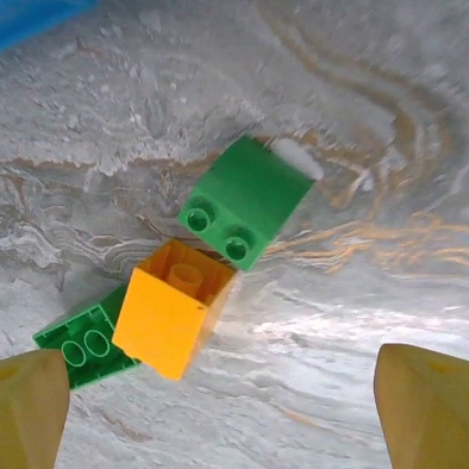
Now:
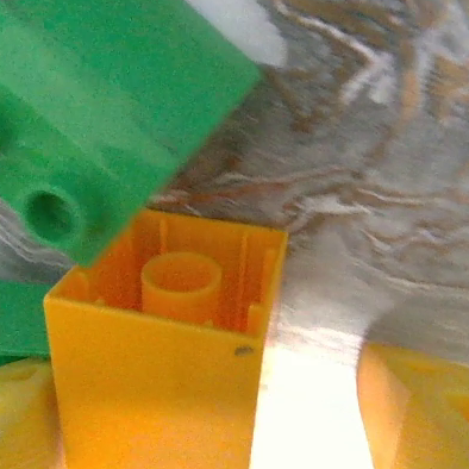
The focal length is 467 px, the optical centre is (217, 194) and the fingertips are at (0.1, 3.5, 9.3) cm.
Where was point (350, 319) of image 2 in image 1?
[376, 299]
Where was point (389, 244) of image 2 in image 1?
[387, 257]
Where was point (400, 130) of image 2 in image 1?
[380, 201]
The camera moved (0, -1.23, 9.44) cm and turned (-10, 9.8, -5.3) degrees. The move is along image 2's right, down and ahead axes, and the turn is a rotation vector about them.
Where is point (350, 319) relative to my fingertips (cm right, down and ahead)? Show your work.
Match in image 1: (376, 299)
Lens distortion: small
Without the rotation = (376, 299) rotated by (10, -9.8, 5.3) degrees = (282, 223)
Shift in y = 223 - 319 = -96 px
Pixels from centre = 223 - 194 = 29 px
Depth = (focal length × move down - pixels from centre × move ahead) / shift = (467 × (-1.23) - 29 × 9.44) / (-96) = (-574.41 - 273.76) / (-96) = -848.17 / (-96) = 8.8 cm
Right of the camera = (x - centre x) × depth / focal length = (350 - 217) × 8.8 / 467 = 2.5 cm
Down from the camera = (y - centre y) × depth / focal length = (319 - 194) × 8.8 / 467 = 2.4 cm
Offset = (right, down, depth) - fingertips = (2.5, 2.4, 8.8) - (0.1, 3.5, 9.3) = (2.4, -1.1, -0.5) cm
Is that point where the fingertips would close? maybe
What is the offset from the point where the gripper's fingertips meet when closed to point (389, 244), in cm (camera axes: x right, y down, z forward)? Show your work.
Match in image 1: (387, 257)
Lens distortion: small
Without the rotation = (387, 257) rotated by (10, -9.8, 5.3) degrees = (297, 185)
Shift in x = 297 - 389 = -92 px
Pixels from centre = 297 - 217 = 80 px
Depth = (focal length × move right - pixels from centre × move ahead) / shift = (467 × 0 - 80 × 9.44) / (-92) = (0 - 755.2) / (-92) = -755.2 / (-92) = 8.2 cm
Right of the camera = (x - centre x) × depth / focal length = (389 - 217) × 8.2 / 467 = 3.0 cm
Down from the camera = (y - centre y) × depth / focal length = (244 - 194) × 8.2 / 467 = 0.9 cm
Offset = (right, down, depth) - fingertips = (3.0, 0.9, 8.2) - (0.1, 3.5, 9.3) = (2.9, -2.6, -1.1) cm
Is that point where the fingertips would close? no
